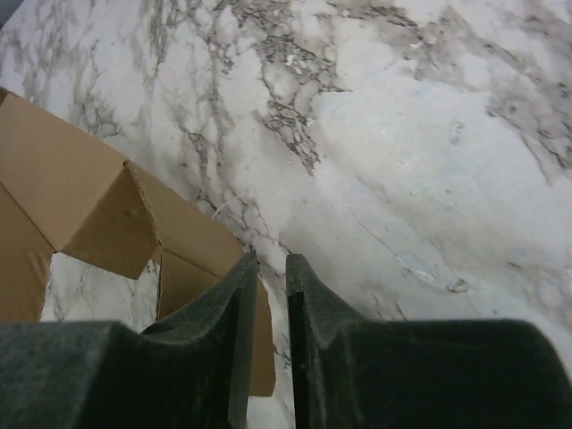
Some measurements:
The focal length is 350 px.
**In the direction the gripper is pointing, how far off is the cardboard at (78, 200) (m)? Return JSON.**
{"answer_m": 0.028}

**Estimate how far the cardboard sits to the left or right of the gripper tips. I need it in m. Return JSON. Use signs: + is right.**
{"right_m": -0.089}

